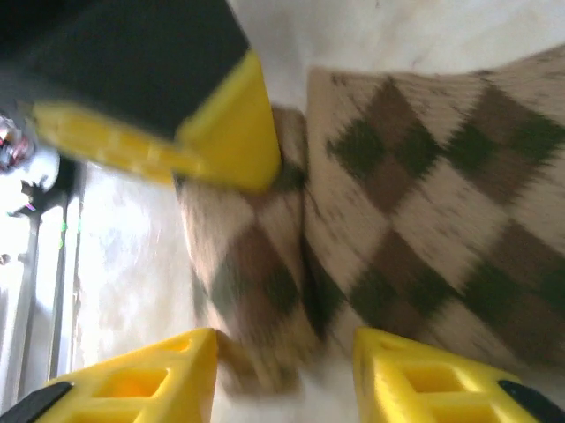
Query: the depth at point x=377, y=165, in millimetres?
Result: The depth is 104 mm.
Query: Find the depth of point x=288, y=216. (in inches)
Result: 4.2 in, roughly.
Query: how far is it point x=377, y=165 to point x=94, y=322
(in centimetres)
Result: ~15.7 cm
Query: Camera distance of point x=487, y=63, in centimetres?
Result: Somewhere near 11.1 cm.
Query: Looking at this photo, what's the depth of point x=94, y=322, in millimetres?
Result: Roughly 173 mm from the viewpoint.
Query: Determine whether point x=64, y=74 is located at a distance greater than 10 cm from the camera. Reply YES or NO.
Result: NO.
